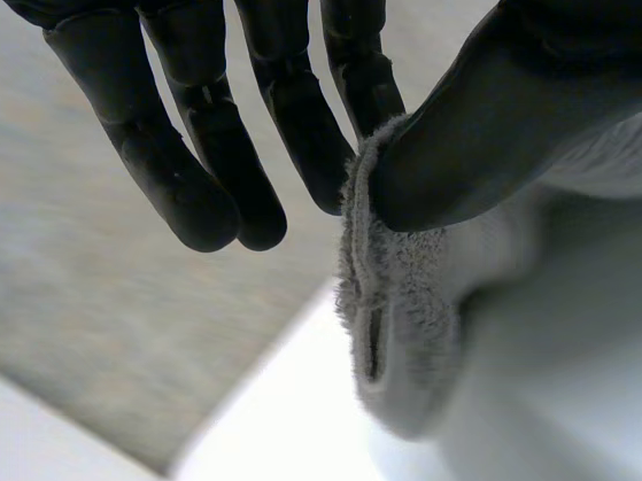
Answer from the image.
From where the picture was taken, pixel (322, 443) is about 393 millimeters away.
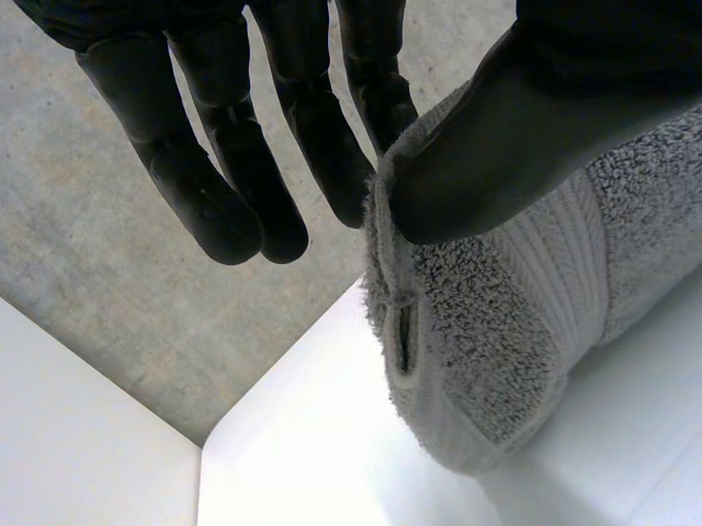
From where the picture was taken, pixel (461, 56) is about 732 millimeters away.
